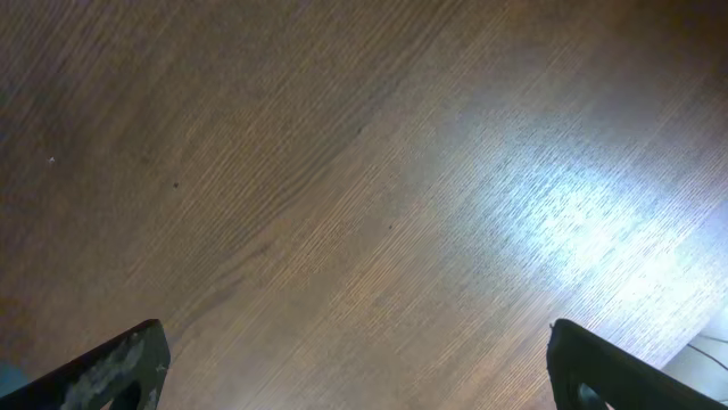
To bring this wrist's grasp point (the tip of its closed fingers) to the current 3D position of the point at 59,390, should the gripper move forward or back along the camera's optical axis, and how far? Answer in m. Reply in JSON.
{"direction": "back", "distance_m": 0.033}

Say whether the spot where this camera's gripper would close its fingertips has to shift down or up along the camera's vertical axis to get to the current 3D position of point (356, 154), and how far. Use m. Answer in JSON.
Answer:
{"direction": "up", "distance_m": 0.073}

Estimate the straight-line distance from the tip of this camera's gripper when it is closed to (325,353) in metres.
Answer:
0.245

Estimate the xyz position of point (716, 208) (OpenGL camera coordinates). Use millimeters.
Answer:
(317, -5, -326)

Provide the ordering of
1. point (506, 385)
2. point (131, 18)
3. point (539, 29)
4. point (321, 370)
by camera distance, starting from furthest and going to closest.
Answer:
1. point (506, 385)
2. point (321, 370)
3. point (539, 29)
4. point (131, 18)

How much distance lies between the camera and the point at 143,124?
0.862ft

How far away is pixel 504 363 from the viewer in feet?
1.113

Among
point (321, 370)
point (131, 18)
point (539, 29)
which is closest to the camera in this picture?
point (131, 18)

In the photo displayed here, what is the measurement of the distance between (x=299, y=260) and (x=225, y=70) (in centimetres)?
15.2

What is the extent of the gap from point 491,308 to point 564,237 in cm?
8.8

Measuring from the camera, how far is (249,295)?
0.983ft

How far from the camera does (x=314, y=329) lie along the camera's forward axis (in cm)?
31.2

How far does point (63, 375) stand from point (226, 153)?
0.224m

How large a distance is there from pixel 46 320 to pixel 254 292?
0.162 metres

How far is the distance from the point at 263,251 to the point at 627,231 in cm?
31.4

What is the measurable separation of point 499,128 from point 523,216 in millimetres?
78

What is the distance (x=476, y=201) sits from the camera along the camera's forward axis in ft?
0.990

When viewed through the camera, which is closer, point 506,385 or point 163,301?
point 163,301

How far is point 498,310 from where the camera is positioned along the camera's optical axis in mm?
326

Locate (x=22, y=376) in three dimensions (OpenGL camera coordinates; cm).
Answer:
(-27.2, -13.9, -29.5)

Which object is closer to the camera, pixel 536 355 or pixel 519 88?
pixel 519 88

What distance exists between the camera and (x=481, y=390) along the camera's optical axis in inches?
13.53

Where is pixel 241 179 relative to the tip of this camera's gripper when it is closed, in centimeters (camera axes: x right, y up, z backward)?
(-9.0, 5.3, -18.4)

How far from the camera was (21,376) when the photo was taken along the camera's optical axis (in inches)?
11.62

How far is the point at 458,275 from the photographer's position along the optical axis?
0.315 meters

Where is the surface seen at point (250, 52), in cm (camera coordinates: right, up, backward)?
(-7.8, 10.6, -26.0)
